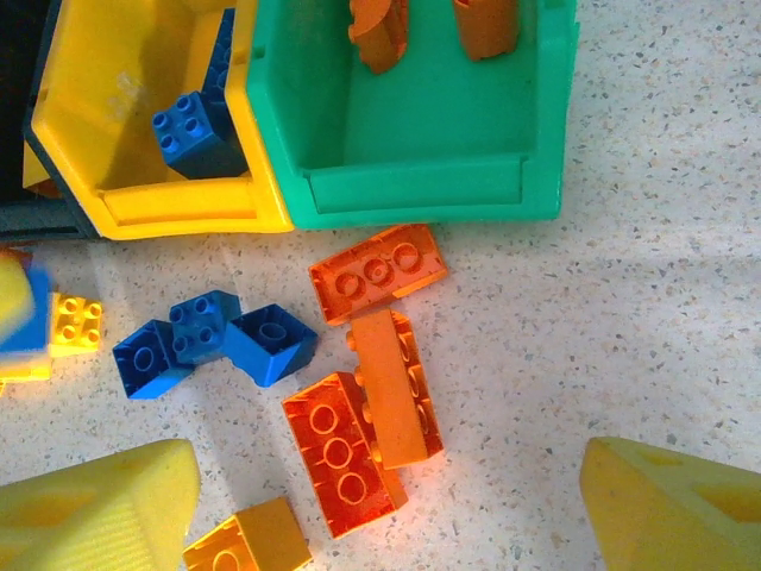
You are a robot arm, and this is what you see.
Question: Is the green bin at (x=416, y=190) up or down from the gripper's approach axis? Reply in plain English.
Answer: In the tool frame, the vertical direction toward the green bin at (x=416, y=190) is up.

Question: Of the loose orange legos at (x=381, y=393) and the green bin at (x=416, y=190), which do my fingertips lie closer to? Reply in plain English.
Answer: Of the loose orange legos at (x=381, y=393) and the green bin at (x=416, y=190), the fingers are closer to the loose orange legos.

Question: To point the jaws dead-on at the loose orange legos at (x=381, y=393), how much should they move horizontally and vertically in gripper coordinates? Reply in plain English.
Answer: In the gripper frame, pointing the fingers straight at the loose orange legos at (x=381, y=393) calls for a shift of 0.1 inches left and 2.0 inches down.

